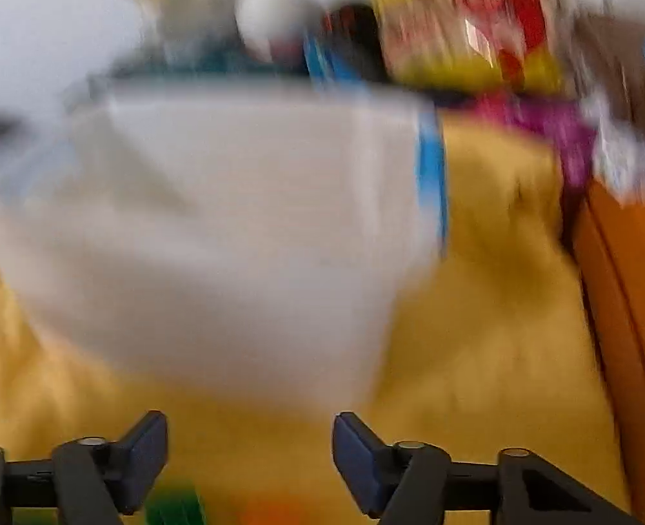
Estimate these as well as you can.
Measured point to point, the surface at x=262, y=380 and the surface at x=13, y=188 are two hundred nine millimetres apart.
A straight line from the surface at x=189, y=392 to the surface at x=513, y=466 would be two hundred forty-eight millimetres long.
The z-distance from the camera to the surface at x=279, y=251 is one hundred eighty-eight millimetres.
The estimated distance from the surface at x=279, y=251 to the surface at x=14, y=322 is two hundred seventy-two millimetres.
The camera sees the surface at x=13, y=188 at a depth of two hundred seventy-one millimetres.
